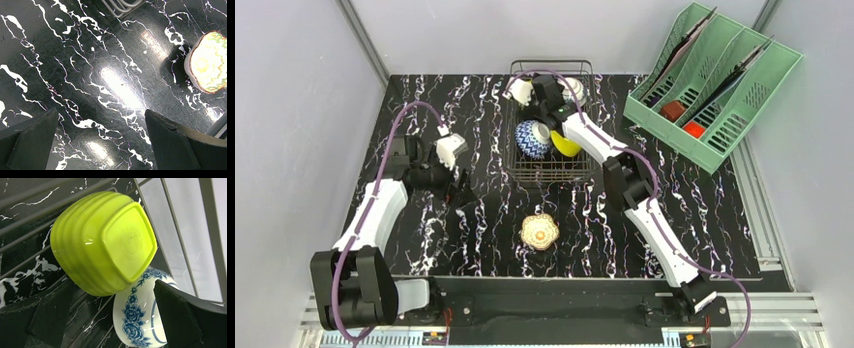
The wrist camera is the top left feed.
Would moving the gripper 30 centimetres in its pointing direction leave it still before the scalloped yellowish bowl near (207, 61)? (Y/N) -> N
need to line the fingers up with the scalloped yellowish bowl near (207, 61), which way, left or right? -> right
